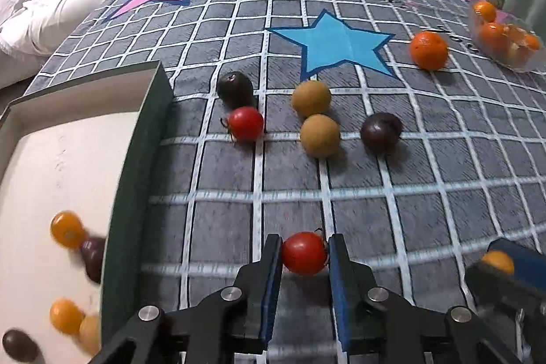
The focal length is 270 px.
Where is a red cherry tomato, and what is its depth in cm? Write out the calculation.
Position in the image: (303, 253)
Edges: (300, 231), (308, 275)
Apparent size = √((308 - 300)² + (275 - 231)²) = 45 px
True size ≈ 2.0 cm
Depth = focal length · true size / apparent size = 270 · 2.0 / 45 = 12.0 cm
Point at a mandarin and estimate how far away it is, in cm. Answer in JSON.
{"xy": [428, 49], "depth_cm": 20.9}
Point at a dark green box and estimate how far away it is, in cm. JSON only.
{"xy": [135, 153], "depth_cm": 13.4}
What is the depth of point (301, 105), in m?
0.174
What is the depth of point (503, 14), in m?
0.267
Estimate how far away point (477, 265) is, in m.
0.110
